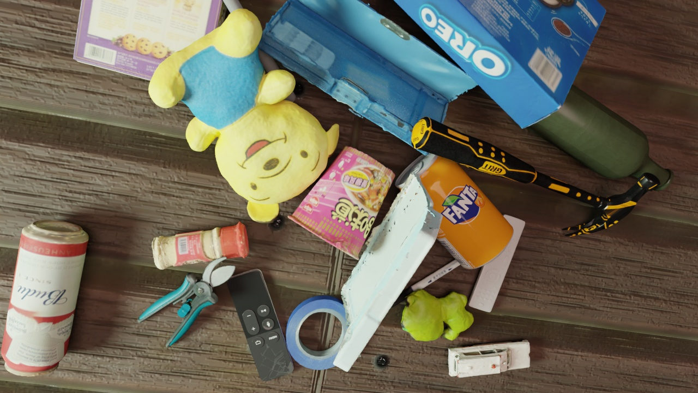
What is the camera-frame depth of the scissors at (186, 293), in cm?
60.7
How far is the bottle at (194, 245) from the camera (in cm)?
60.1
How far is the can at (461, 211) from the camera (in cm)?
61.0
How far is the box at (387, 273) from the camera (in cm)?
55.0
